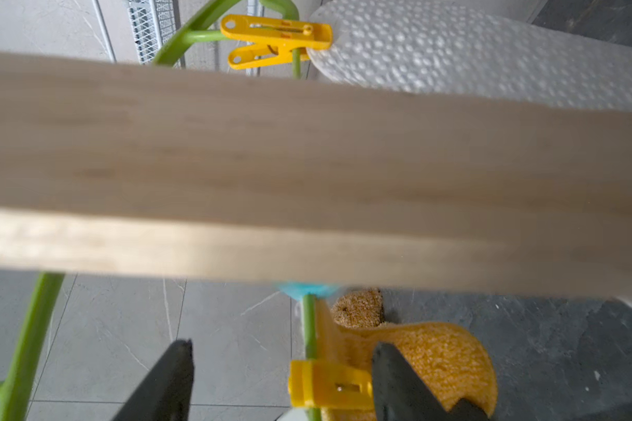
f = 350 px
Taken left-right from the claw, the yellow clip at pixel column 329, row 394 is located 0.6 in to the right.
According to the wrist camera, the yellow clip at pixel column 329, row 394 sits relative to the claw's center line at 1.8 in down.
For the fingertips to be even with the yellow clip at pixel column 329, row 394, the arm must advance 0.7 in.
